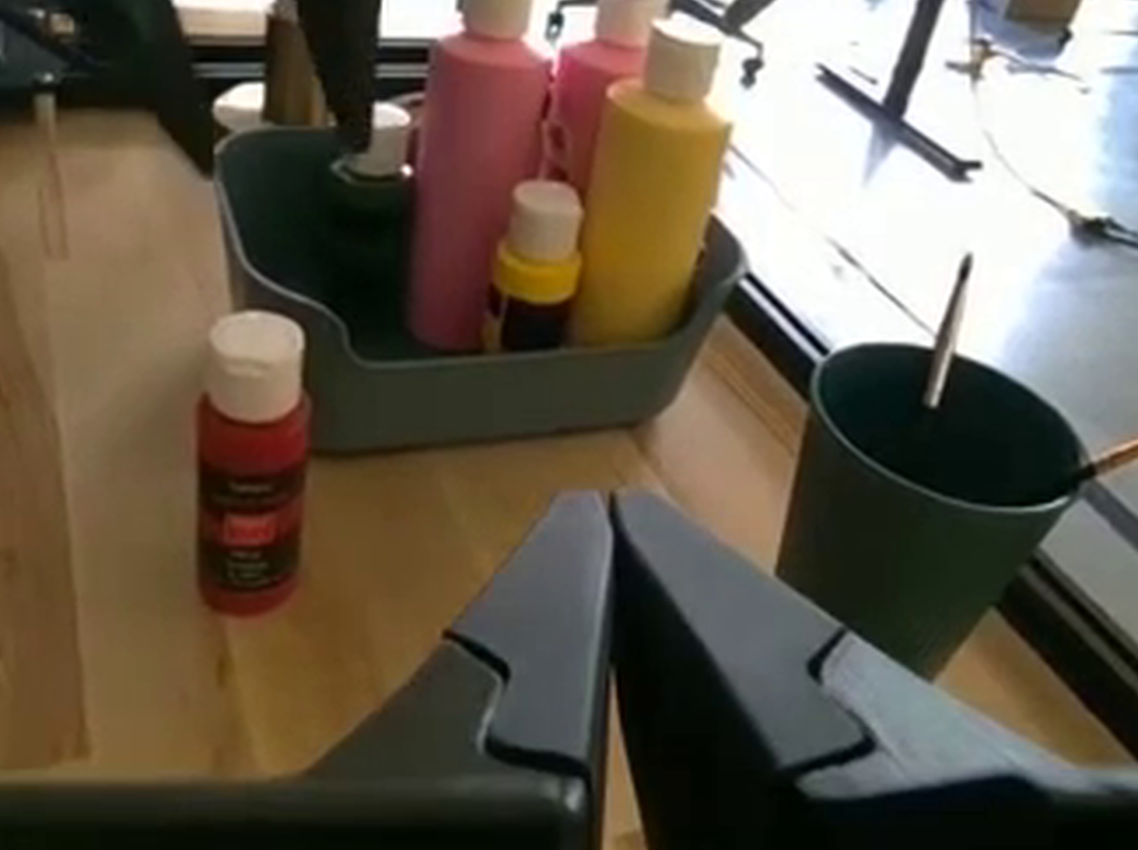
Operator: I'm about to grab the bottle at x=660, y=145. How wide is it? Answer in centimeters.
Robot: about 4.7 centimeters
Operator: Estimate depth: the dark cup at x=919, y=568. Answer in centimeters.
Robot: about 32.3 centimeters
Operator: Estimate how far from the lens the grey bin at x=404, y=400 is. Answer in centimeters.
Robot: about 42.6 centimeters
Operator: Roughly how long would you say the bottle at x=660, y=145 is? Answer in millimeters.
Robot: about 129 millimeters
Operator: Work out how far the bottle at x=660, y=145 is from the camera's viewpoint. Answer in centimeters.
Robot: about 41.6 centimeters
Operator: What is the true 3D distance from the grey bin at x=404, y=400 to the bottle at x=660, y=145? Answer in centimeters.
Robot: about 13.4 centimeters
